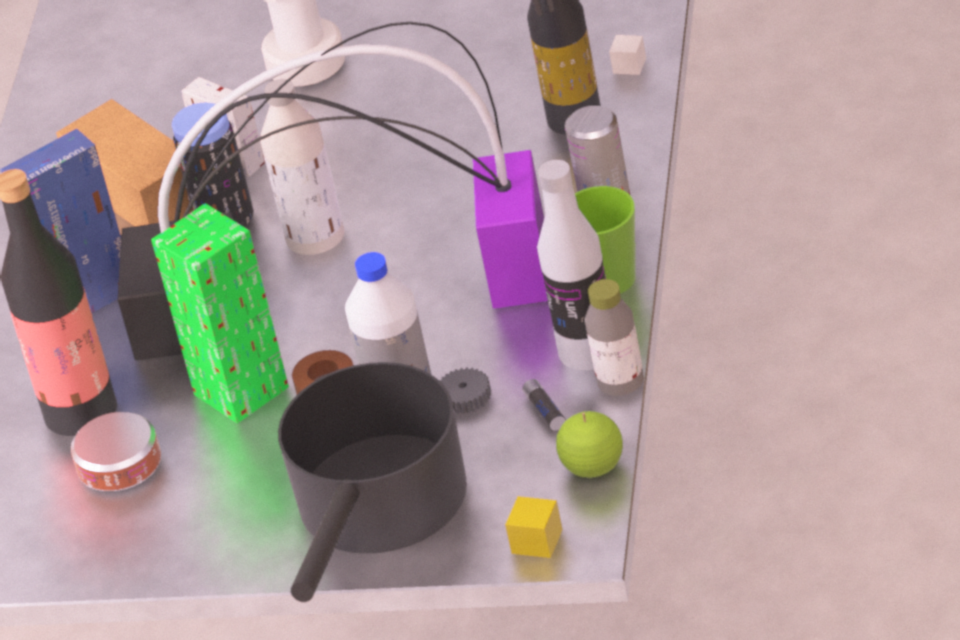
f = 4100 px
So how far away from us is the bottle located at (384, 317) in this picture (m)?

3.96 metres

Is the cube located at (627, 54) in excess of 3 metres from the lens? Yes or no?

yes

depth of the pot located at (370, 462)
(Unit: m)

3.99 metres

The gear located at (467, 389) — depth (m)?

4.04 metres

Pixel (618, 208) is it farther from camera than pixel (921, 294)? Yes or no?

no

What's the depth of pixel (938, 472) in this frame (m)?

4.84 metres

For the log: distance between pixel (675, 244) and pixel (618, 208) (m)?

1.12 metres

